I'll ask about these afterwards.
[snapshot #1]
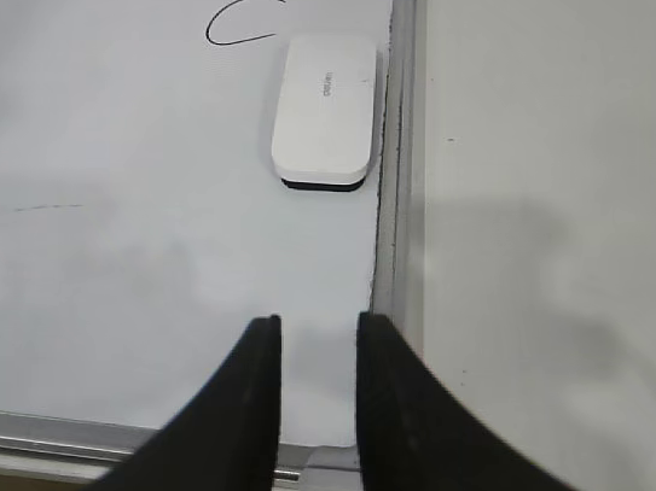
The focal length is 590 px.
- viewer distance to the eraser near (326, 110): 38.5 cm
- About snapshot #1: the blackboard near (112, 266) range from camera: 34.7 cm
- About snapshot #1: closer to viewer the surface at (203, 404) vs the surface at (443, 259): the surface at (203, 404)
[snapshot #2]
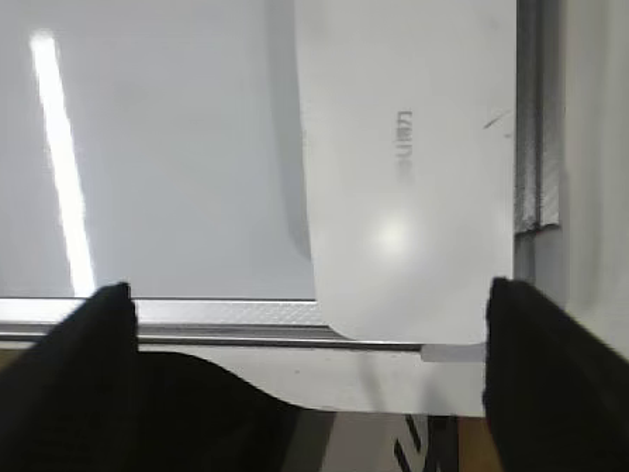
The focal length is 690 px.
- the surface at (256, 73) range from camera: 23.4 cm
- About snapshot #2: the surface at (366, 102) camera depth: 19.6 cm
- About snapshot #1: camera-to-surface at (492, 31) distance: 47.4 cm
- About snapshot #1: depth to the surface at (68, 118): 41.4 cm
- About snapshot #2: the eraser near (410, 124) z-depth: 19.5 cm
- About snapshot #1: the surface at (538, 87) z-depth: 43.9 cm
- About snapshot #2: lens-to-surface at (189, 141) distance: 24.8 cm
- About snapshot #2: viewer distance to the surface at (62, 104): 25.2 cm
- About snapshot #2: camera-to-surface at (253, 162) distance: 24.5 cm
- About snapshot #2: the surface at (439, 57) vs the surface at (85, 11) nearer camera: the surface at (439, 57)
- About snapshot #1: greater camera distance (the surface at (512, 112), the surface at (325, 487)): the surface at (512, 112)
